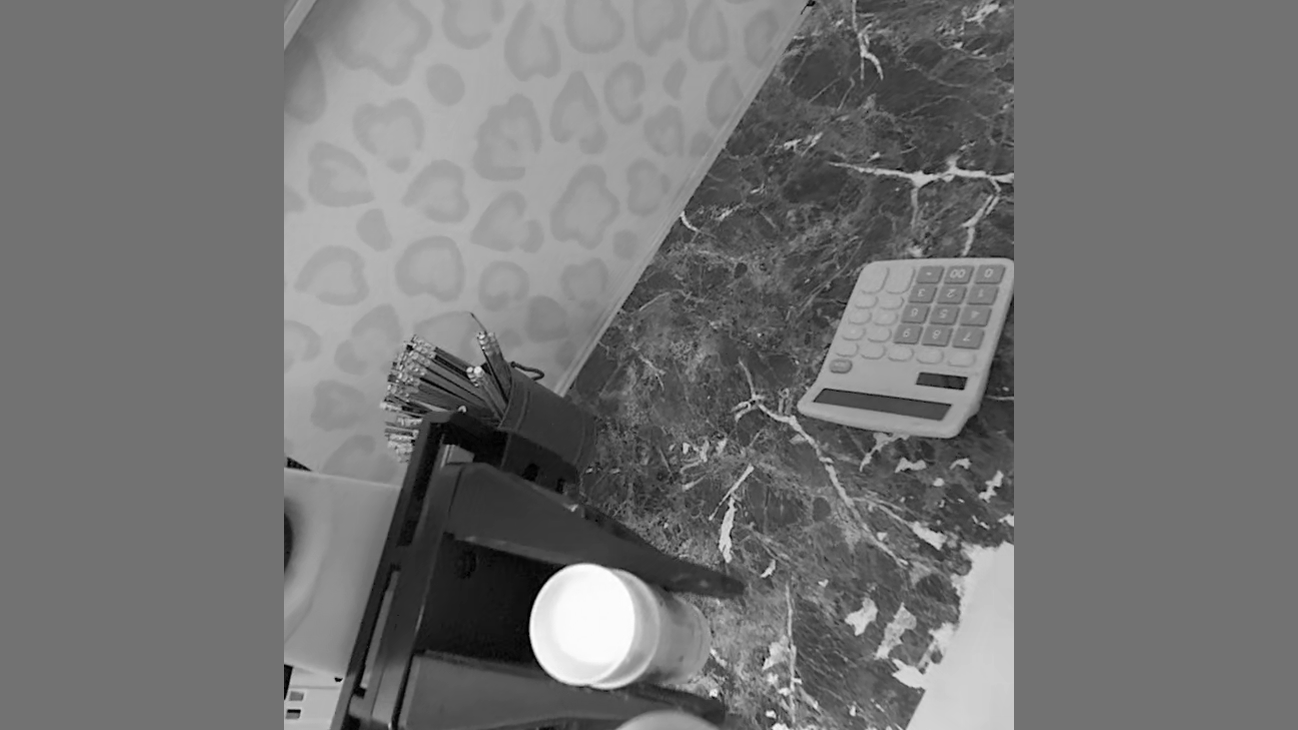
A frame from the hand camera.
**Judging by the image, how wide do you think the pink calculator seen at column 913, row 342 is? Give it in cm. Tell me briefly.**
I'd say 11.6 centimetres.

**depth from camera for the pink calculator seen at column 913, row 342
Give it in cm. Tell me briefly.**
Around 48.2 centimetres.

